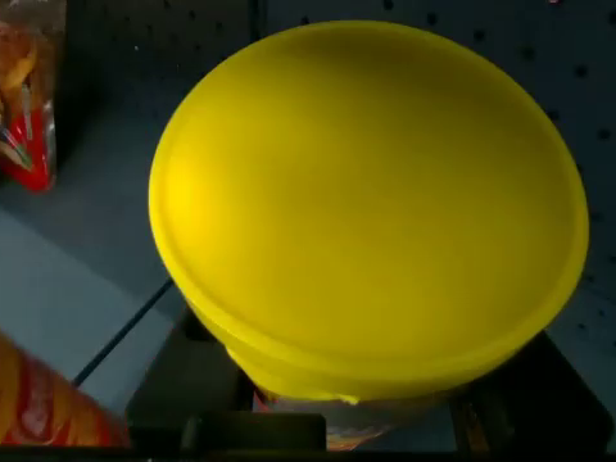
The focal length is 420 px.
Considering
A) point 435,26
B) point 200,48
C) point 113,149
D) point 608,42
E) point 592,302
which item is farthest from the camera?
point 113,149

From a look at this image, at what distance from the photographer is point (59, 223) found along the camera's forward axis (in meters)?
0.36

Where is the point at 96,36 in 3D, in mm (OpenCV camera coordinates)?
(-201, -185, 404)

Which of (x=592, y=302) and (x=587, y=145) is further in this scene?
(x=592, y=302)

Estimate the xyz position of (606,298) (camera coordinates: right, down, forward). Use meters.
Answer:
(0.196, 0.044, 0.276)

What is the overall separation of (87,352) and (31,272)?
9.0cm

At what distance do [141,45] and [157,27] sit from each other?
0.113 ft

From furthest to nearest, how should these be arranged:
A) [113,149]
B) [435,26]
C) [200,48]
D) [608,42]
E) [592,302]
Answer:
[113,149]
[200,48]
[592,302]
[435,26]
[608,42]

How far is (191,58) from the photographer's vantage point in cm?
35.7

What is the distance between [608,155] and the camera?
216 millimetres

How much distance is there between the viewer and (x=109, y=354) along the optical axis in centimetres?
29.2

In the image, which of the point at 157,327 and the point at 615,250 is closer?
the point at 615,250

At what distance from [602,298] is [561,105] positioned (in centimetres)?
14.2

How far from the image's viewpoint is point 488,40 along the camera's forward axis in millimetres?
213

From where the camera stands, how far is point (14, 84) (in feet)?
1.07

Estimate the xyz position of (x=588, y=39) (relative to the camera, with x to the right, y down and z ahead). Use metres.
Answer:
(0.126, -0.086, 0.189)

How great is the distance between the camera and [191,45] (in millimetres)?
346

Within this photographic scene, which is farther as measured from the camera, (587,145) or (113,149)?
(113,149)

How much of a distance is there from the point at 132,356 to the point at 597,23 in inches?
12.67

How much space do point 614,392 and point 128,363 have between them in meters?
0.33

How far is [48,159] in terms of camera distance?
369 mm

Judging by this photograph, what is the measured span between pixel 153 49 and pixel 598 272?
15.23 inches

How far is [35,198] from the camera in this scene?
0.38 metres
